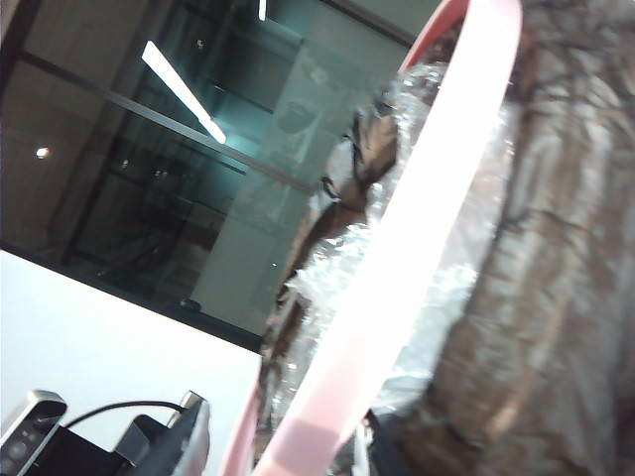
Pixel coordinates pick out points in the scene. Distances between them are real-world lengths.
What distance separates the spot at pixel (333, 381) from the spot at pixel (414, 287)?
It comes to 2.5 cm.
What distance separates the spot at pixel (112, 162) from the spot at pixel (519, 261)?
It comes to 314.1 cm.
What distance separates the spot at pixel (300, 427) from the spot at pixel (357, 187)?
It comes to 19.8 cm.
